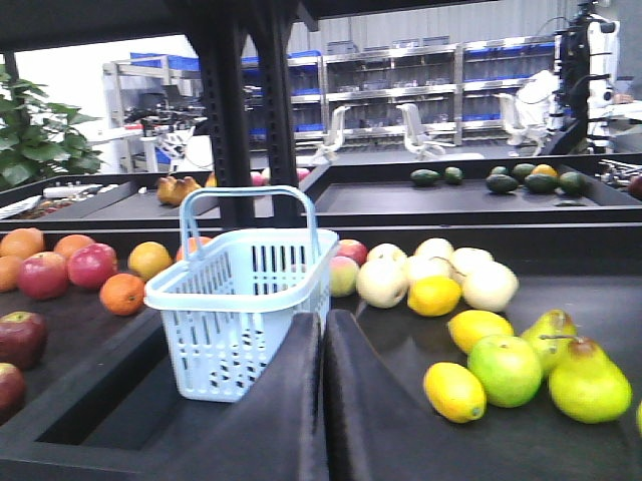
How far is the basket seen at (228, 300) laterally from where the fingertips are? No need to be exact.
10cm left
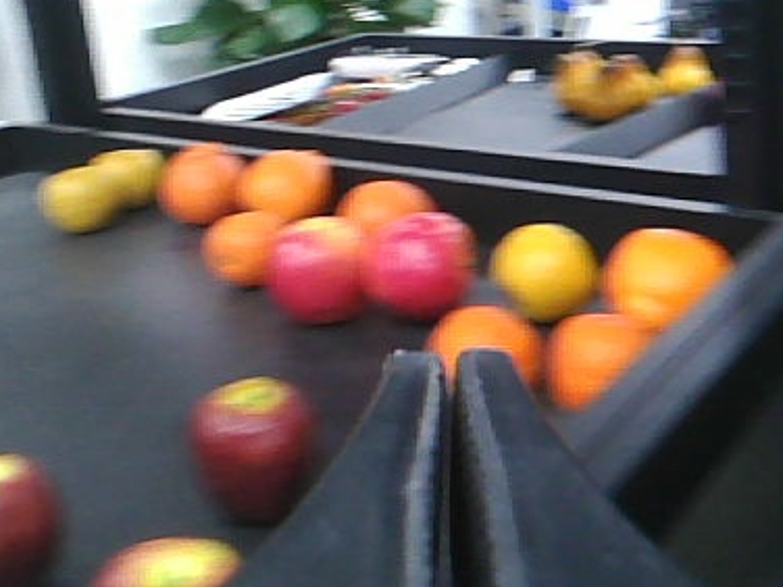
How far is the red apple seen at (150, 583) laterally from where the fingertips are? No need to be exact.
13cm left
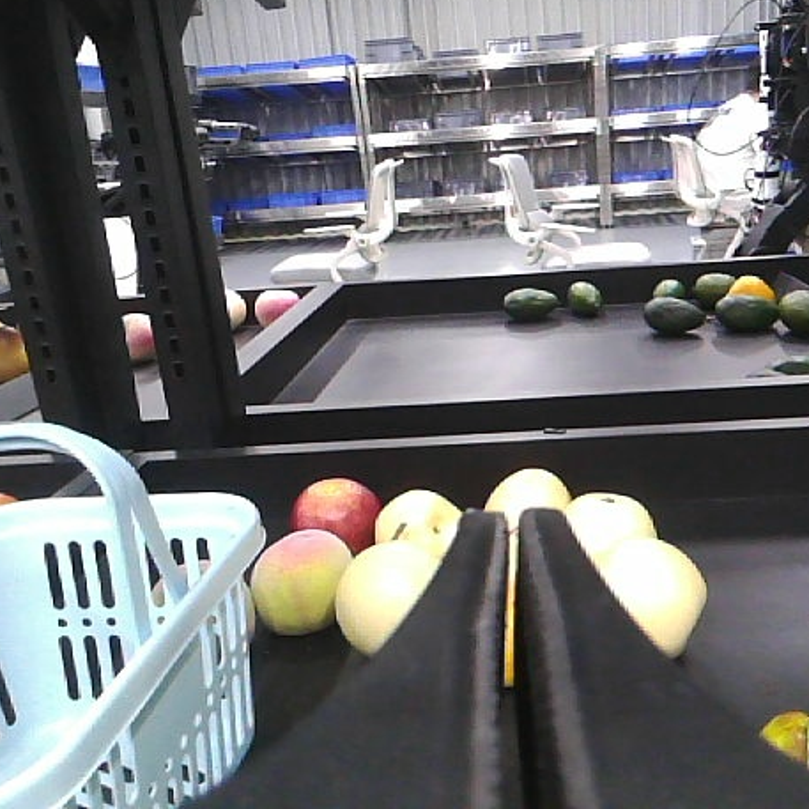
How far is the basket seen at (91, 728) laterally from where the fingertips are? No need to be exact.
16cm left
